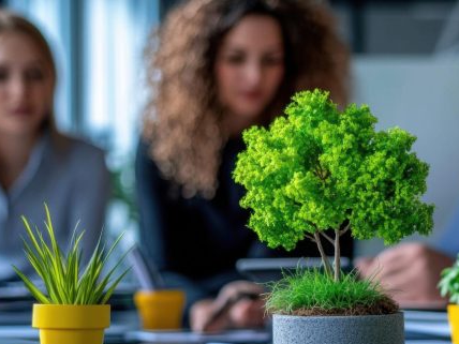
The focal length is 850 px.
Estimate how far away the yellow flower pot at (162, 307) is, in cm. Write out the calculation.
Endpoints: (134, 302), (185, 302)
Actual size ≈ 10.7 cm
Size in pixels = 185 - 134 = 51 px
Depth = focal length · actual size / size in pixels = 850 · 10.7 / 51 = 178.3 cm
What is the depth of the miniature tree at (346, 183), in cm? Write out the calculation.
Endpoints: (247, 224), (416, 137)
Actual size ≈ 21.3 cm
Size in pixels = √((416 - 247)² + (224 - 137)²) = 190 px
Depth = focal length · actual size / size in pixels = 850 · 21.3 / 190 = 95.3 cm
